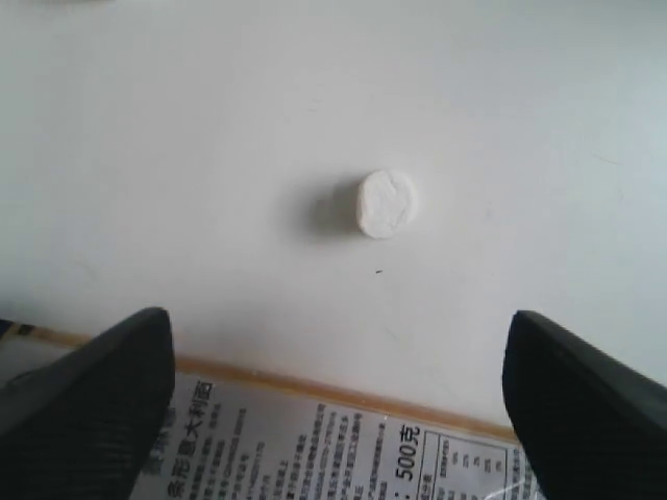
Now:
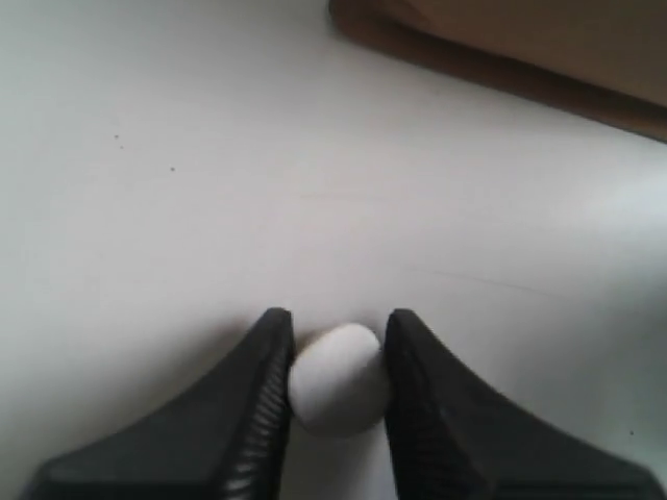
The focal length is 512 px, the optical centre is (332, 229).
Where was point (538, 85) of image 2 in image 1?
out of view
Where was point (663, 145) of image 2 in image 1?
out of view
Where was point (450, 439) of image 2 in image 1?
on the gripper
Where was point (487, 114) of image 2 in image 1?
out of view
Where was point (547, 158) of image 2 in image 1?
out of view
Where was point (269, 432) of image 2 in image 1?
on the gripper
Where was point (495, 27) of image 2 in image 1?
out of view
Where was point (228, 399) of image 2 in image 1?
on the gripper
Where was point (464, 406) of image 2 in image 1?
on the gripper
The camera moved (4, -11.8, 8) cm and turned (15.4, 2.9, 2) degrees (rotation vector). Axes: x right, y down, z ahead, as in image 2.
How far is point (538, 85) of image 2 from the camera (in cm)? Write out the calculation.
Same point in image 1: out of view, so can't triangulate
Estimated depth ≈ 15.2 cm
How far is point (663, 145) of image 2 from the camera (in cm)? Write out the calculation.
Same point in image 1: out of view, so can't triangulate
Estimated depth ≈ 15.0 cm
